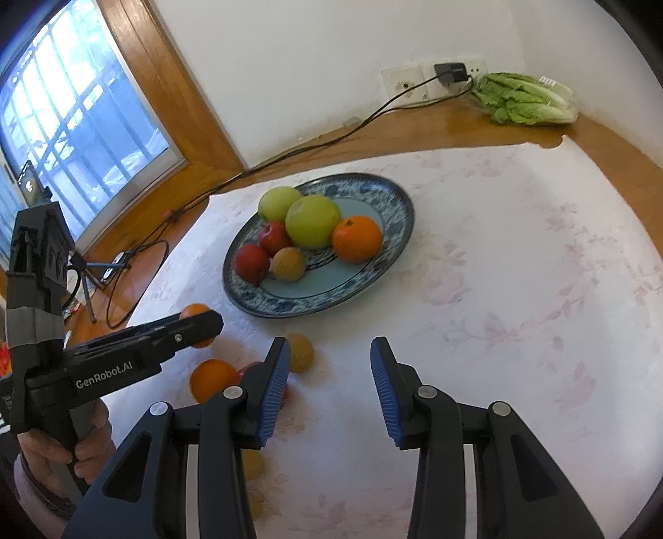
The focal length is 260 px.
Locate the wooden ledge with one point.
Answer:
(415, 129)

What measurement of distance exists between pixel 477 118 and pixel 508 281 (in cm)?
34.5

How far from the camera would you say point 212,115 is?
1.240 feet

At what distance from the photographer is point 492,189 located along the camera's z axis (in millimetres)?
196

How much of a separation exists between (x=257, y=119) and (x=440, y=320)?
0.48 m

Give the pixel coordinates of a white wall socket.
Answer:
(404, 85)

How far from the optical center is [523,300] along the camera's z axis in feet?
0.42

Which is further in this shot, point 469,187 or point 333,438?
point 469,187

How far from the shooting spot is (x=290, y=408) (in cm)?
14.2

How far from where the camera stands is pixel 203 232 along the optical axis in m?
0.34

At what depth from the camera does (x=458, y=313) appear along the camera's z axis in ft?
0.47

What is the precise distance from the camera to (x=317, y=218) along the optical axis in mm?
187

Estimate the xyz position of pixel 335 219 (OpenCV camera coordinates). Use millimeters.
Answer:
(2, -45, 190)

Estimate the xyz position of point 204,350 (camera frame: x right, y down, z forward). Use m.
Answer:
(-0.110, 0.061, 0.195)

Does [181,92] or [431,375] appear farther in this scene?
[181,92]

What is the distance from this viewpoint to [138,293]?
1.093ft

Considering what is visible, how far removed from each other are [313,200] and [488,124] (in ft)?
1.11

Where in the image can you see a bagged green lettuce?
(524, 99)

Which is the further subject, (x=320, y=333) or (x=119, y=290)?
(x=119, y=290)

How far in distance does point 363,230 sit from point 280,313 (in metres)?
0.08
